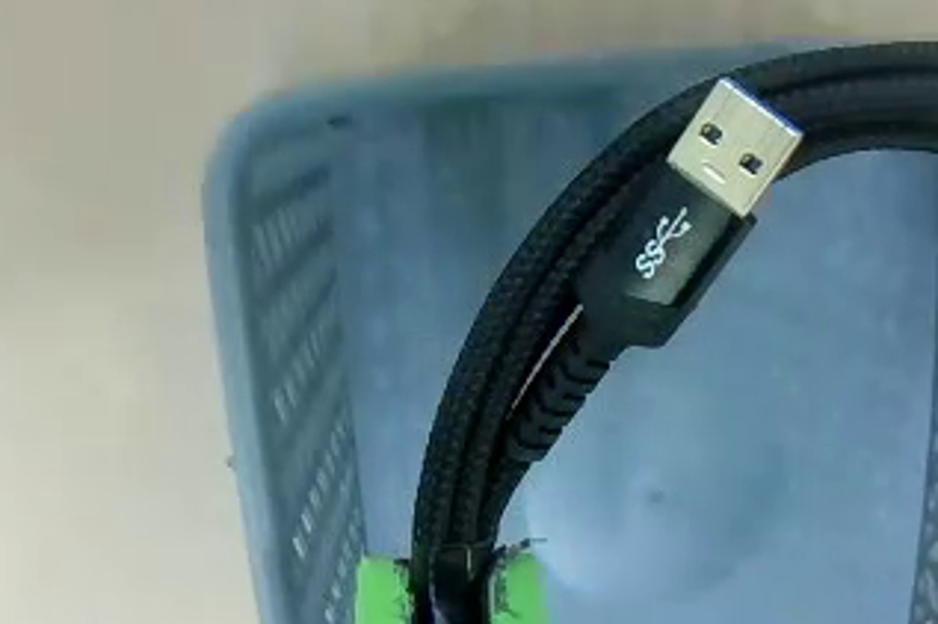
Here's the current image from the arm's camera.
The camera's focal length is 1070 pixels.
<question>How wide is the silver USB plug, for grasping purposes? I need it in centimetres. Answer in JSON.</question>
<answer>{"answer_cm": 1.1}</answer>
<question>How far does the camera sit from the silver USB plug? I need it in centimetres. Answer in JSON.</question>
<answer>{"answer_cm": 11.6}</answer>
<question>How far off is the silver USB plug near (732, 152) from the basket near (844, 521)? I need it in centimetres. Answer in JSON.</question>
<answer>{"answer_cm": 28.4}</answer>
